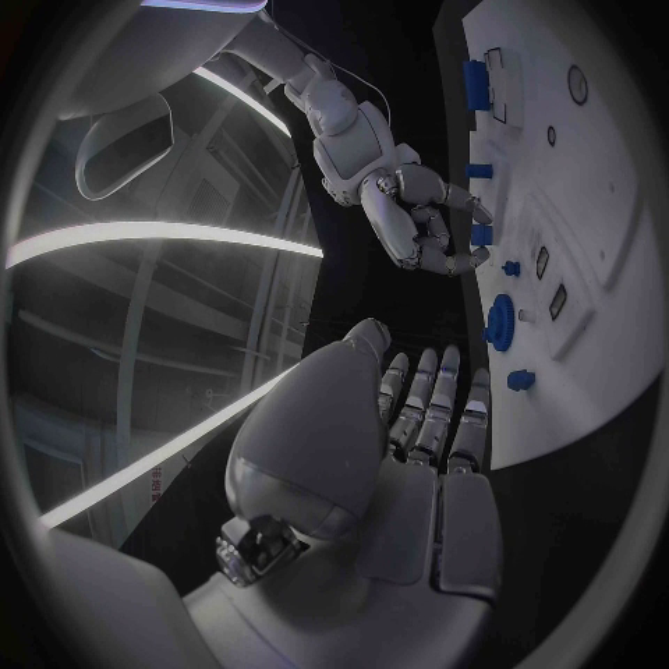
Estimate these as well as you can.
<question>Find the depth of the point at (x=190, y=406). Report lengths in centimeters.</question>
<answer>193.7 cm.</answer>
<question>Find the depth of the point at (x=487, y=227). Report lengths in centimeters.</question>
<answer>18.9 cm.</answer>
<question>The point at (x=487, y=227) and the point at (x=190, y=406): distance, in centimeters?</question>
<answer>Just about 281.8 cm.</answer>
